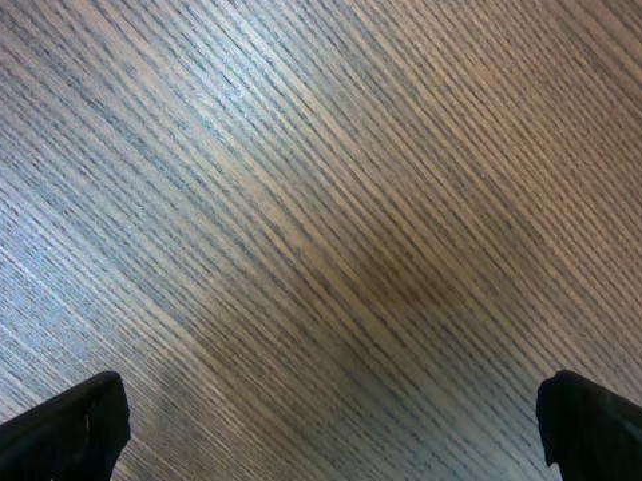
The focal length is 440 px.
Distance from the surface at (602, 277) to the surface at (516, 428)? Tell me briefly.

About 5.1cm.

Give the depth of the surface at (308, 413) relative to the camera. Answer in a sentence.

I'd say 12.5cm.

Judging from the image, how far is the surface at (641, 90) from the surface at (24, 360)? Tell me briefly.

Looks like 18.8cm.

